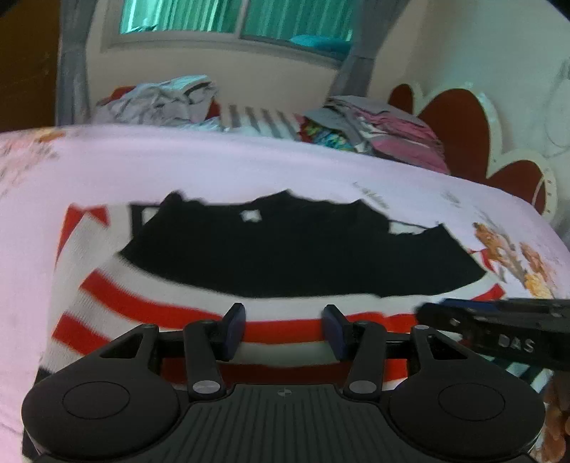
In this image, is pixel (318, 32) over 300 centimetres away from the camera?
nope
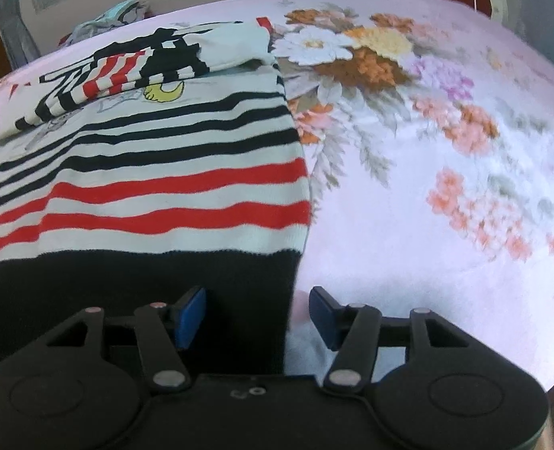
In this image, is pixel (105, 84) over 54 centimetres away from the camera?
nope
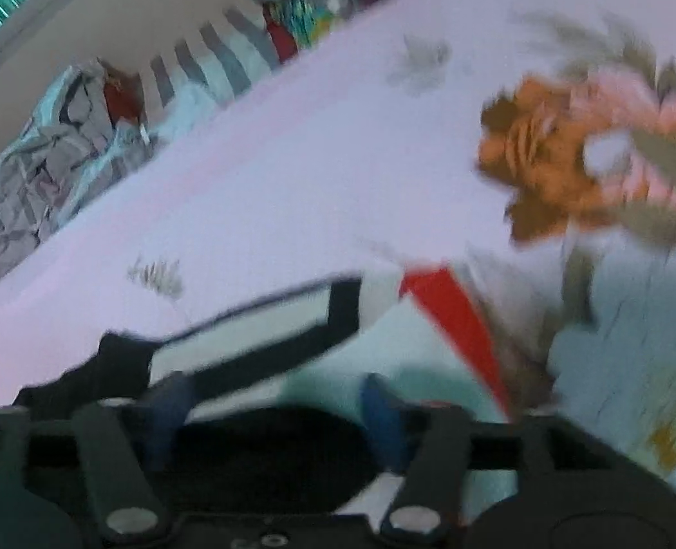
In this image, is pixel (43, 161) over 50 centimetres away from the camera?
yep
